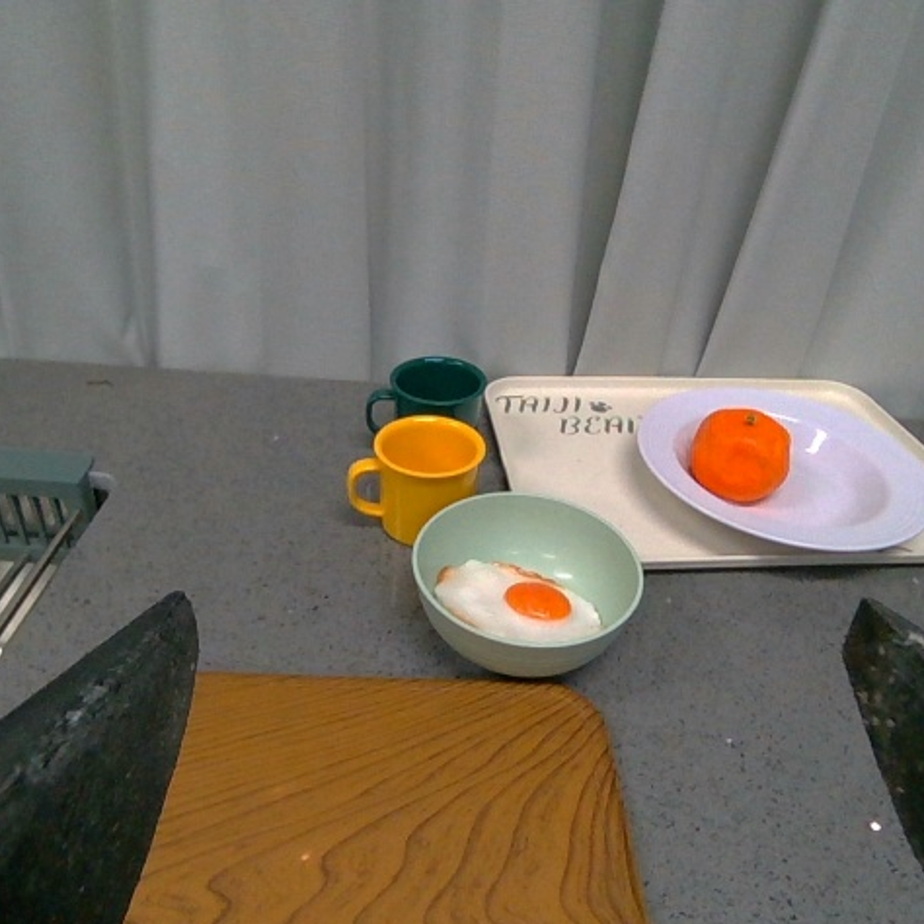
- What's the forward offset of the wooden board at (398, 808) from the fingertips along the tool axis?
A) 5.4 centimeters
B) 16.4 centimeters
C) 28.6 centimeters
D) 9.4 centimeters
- B)
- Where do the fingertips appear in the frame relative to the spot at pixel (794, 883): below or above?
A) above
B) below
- A)
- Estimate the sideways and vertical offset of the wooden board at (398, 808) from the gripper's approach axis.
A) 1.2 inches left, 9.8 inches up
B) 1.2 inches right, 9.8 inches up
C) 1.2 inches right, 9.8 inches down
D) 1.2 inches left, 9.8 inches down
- D)
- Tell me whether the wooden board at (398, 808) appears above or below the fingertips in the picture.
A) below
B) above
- A)
